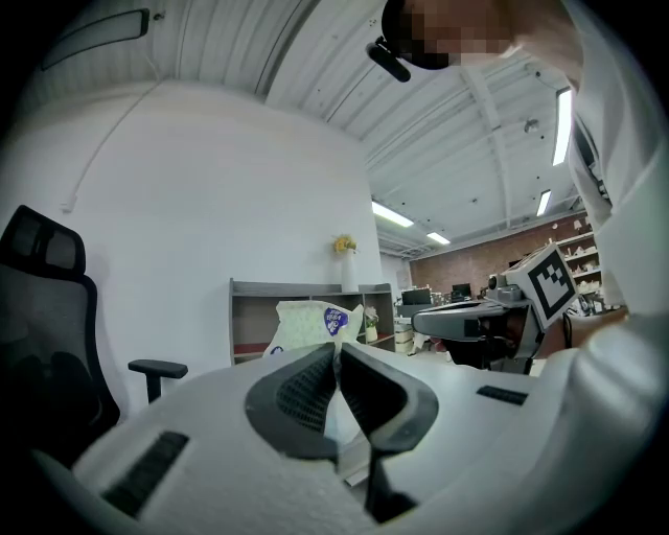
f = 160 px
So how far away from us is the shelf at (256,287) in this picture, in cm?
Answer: Roughly 63.8 cm.
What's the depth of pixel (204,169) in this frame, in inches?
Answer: Roughly 23.0 in.
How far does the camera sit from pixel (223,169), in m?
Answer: Roughly 0.644 m.
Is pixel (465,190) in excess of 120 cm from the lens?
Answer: Yep.
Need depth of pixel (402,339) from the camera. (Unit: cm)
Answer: Roughly 286.8 cm.
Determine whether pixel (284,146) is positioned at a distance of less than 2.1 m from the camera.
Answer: Yep.
